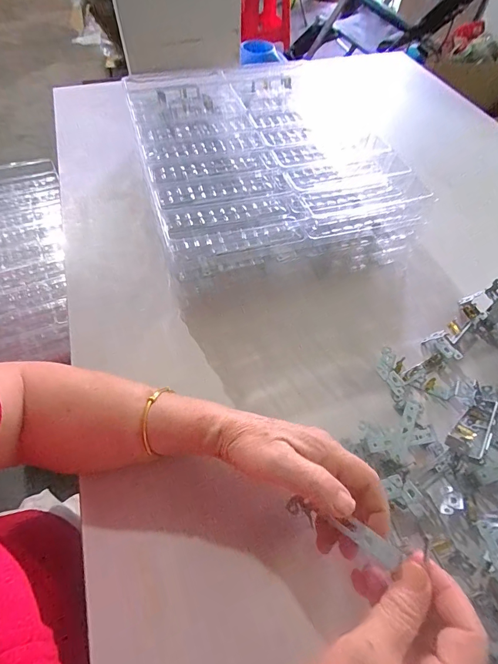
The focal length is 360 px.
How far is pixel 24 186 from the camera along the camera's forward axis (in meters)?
0.78

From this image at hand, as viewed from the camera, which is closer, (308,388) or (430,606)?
(430,606)

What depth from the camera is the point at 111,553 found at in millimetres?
324

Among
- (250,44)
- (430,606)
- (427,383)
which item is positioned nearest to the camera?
(430,606)

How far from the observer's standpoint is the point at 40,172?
0.78 meters

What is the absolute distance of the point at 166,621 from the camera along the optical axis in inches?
11.88

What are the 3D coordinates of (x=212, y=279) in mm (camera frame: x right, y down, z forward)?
(-46, -67, 450)

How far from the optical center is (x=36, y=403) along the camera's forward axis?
0.32 m

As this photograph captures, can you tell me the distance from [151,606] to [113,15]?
2.78 m

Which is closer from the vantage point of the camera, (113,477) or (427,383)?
(113,477)

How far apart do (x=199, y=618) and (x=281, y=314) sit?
12.69 inches

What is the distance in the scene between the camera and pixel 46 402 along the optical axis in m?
0.32

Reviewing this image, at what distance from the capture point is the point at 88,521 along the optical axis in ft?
1.08

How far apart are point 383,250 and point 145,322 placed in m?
0.34

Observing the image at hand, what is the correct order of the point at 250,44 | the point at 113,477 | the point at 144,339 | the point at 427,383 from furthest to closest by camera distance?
the point at 250,44 > the point at 144,339 > the point at 427,383 > the point at 113,477

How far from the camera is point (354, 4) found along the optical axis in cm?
214.8

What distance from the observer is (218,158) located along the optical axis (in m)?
0.53

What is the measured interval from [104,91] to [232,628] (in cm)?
102.2

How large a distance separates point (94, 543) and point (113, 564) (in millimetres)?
25

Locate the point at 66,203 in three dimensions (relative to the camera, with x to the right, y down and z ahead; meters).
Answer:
(-0.305, -0.214, 0.593)

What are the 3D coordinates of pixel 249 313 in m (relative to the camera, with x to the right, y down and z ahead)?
(0.000, -0.024, 0.459)

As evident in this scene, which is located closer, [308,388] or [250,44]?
[308,388]

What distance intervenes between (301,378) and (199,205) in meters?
0.25
